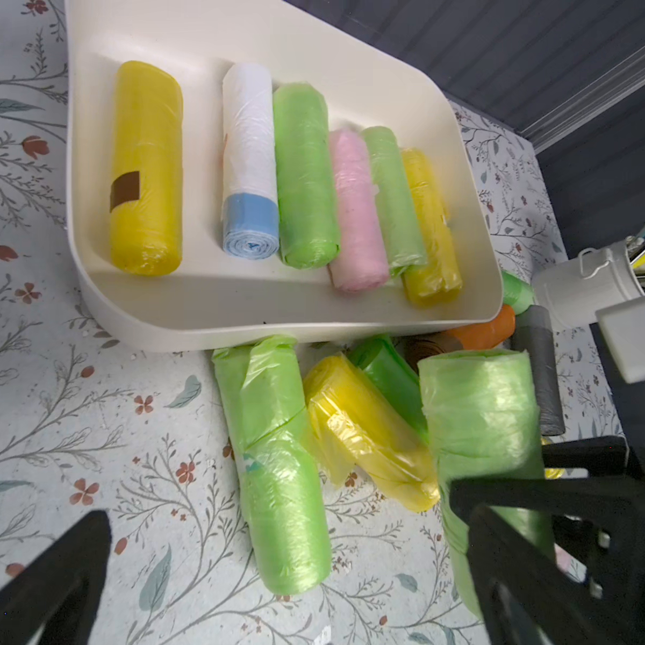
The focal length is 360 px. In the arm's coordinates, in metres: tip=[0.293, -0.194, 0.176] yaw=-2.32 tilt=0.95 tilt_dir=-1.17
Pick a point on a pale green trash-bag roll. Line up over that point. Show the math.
Pale green trash-bag roll: at (256, 370)
Spot straight below the gripper: (157, 494)
Gap right in the picture ~ 0.046 m
Gap up in the picture ~ 0.070 m
Picture right, in the arm's axes = (cos(yaw), sin(yaw)) = (cos(-2.32), sin(-2.32)) = (-0.681, -0.732)
Picture up, in the arm's axes = (-sin(yaw), cos(yaw)) = (0.732, -0.681)
Move = gap right * picture right + gap up * picture up = 0.046 * (-0.681, -0.732) + 0.070 * (0.732, -0.681) = (0.020, -0.081) m
Target = tip + move = (0.293, -0.194) + (0.020, -0.081) = (0.313, -0.275) m
Length of the move = sqrt(0.020**2 + (-0.081)**2) = 0.083 m
Already lined up (within 0.02 m)? 0.083 >= 0.02, so no
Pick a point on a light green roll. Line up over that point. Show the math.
Light green roll: at (310, 231)
Spot straight below the gripper: (157, 494)
Gap right in the picture ~ 0.082 m
Gap up in the picture ~ 0.175 m
Picture right, in the arm's axes = (cos(yaw), sin(yaw)) = (cos(-2.32), sin(-2.32)) = (-0.681, -0.732)
Picture up, in the arm's axes = (-sin(yaw), cos(yaw)) = (0.732, -0.681)
Move = gap right * picture right + gap up * picture up = 0.082 * (-0.681, -0.732) + 0.175 * (0.732, -0.681) = (0.072, -0.179) m
Target = tip + move = (0.293, -0.194) + (0.072, -0.179) = (0.365, -0.373) m
Length of the move = sqrt(0.072**2 + (-0.179)**2) = 0.193 m
Already lined up (within 0.02 m)? 0.193 >= 0.02, so no
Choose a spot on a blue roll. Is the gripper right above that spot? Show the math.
Blue roll: at (249, 211)
Spot straight below the gripper: (157, 494)
Gap right in the picture ~ 0.031 m
Gap up in the picture ~ 0.175 m
Picture right, in the arm's axes = (cos(yaw), sin(yaw)) = (cos(-2.32), sin(-2.32)) = (-0.681, -0.732)
Picture up, in the arm's axes = (-sin(yaw), cos(yaw)) = (0.732, -0.681)
Move = gap right * picture right + gap up * picture up = 0.031 * (-0.681, -0.732) + 0.175 * (0.732, -0.681) = (0.107, -0.142) m
Target = tip + move = (0.293, -0.194) + (0.107, -0.142) = (0.400, -0.336) m
Length of the move = sqrt(0.107**2 + (-0.142)**2) = 0.178 m
Lined up (within 0.02 m)? 0.178 >= 0.02, so no
